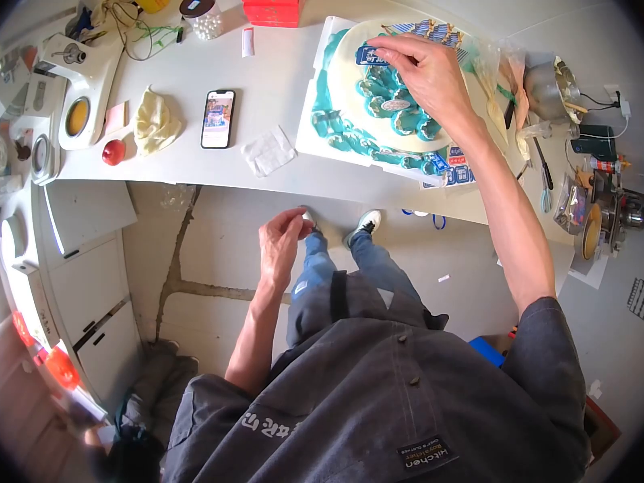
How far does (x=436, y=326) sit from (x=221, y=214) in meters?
1.245

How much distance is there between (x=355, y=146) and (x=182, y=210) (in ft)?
4.001

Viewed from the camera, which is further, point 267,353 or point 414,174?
point 414,174

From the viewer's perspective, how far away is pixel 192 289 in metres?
1.416

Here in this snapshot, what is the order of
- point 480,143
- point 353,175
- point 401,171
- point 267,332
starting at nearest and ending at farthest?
point 480,143 → point 267,332 → point 401,171 → point 353,175

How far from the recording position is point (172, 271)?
4.509 feet

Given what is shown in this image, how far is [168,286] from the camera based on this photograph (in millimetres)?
1393

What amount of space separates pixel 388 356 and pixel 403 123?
0.337 meters

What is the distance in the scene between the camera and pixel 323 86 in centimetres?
38.5

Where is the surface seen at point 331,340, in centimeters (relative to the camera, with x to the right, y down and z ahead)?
(1.3, 14.0, 33.1)

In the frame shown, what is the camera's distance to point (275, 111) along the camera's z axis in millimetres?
525

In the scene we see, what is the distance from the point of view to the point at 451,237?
155.7 centimetres

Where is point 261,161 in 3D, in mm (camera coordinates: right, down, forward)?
(-143, -188, 548)

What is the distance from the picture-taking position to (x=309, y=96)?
400 mm

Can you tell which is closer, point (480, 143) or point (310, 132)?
point (480, 143)

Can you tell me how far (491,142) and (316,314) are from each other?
40.3 cm

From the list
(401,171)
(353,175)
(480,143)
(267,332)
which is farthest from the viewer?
(353,175)

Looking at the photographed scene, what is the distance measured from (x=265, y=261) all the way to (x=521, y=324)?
1.245 ft

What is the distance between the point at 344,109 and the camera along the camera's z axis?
1.175 feet

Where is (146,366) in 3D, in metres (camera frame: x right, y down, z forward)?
(-1.216, 0.885, 1.242)

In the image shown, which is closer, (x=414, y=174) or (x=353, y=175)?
(x=414, y=174)

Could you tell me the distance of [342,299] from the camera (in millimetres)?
469

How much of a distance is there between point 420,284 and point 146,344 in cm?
210.3
